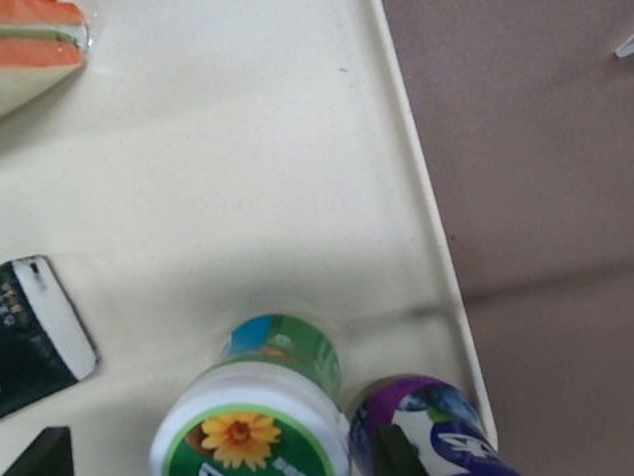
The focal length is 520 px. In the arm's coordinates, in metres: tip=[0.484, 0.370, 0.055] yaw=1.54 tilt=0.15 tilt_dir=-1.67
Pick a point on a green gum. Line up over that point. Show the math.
Green gum: pixel (255, 459)
Going straight down, the gripper lands at: (228, 430)
Offset right in the image ≈ 0.011 m
Offset up in the image ≈ 0.001 m
Image right, in the arm's axes = (cos(yaw), sin(yaw)) = (cos(1.54), sin(1.54)) = (0.031, 1.000)
Image up, in the arm's axes = (-sin(yaw), cos(yaw)) = (-1.000, 0.031)
Move = offset right × image right + offset up × image up = 0.011 × (0.031, 1.000) + 0.001 × (-1.000, 0.031) = (-0.001, 0.011) m
Goal = tip + move = (0.484, 0.370) + (-0.001, 0.011) = (0.483, 0.381) m
Length of the move = √((-0.001)² + 0.011²) = 0.011 m
Lined up before moving (within 0.02 m)? 0.011 < 0.02, so yes
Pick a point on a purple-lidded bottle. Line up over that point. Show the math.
Purple-lidded bottle: pixel (440, 448)
Going straight down, the gripper lands at: (228, 430)
Offset right in the image ≈ 0.062 m
Offset up in the image ≈ -0.004 m
Image right, in the arm's axes = (cos(yaw), sin(yaw)) = (cos(1.54), sin(1.54)) = (0.031, 1.000)
Image up, in the arm's axes = (-sin(yaw), cos(yaw)) = (-1.000, 0.031)
Move = offset right × image right + offset up × image up = 0.062 × (0.031, 1.000) + (-0.004) × (-1.000, 0.031) = (0.006, 0.062) m
Goal = tip + move = (0.484, 0.370) + (0.006, 0.062) = (0.490, 0.432) m
Length of the move = √(0.006² + 0.062²) = 0.062 m
Lined up before moving (within 0.02 m)? 0.062 ≥ 0.02, so no
